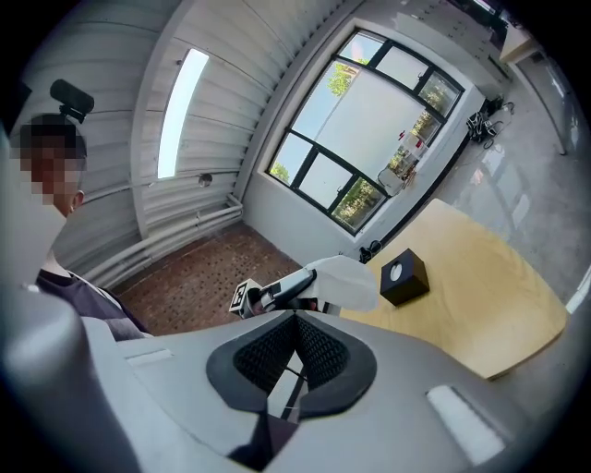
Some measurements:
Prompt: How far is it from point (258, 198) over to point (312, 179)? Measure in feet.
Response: 3.7

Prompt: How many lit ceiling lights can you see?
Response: One

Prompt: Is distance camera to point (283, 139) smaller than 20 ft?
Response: yep

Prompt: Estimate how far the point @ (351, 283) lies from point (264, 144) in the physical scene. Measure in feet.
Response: 8.8

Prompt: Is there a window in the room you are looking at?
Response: Yes

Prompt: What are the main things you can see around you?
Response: Wooden table, black box, window, ceiling light, person

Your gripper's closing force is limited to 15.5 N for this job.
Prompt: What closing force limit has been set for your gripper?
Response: 15.5 N

